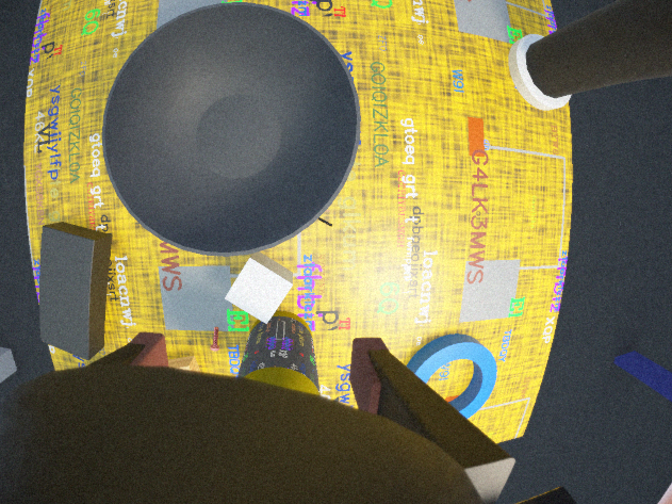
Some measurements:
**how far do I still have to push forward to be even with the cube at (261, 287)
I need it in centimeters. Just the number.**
18.4

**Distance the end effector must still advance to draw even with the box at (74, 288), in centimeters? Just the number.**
18.9

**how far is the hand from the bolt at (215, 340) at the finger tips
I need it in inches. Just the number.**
9.8

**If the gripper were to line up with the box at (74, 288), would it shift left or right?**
left

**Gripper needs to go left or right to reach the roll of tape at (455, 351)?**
right

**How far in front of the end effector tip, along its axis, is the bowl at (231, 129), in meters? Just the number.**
0.220

